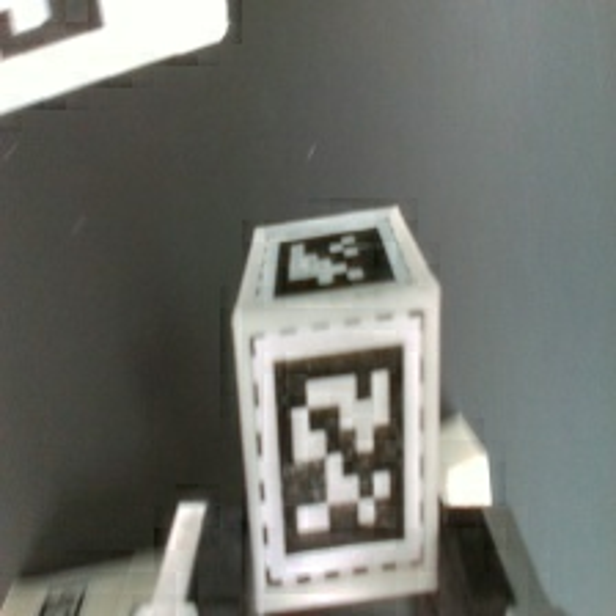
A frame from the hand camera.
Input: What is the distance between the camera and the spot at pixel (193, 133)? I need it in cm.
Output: The depth is 19.0 cm.
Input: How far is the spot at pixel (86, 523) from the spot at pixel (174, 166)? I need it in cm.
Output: They're about 10.7 cm apart.
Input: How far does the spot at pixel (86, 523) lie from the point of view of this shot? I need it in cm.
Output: Its depth is about 21.0 cm.
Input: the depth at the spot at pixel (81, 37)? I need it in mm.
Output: Close to 179 mm.
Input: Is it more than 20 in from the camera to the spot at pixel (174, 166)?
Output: No.
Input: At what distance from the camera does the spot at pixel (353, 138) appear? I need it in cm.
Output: About 19.7 cm.
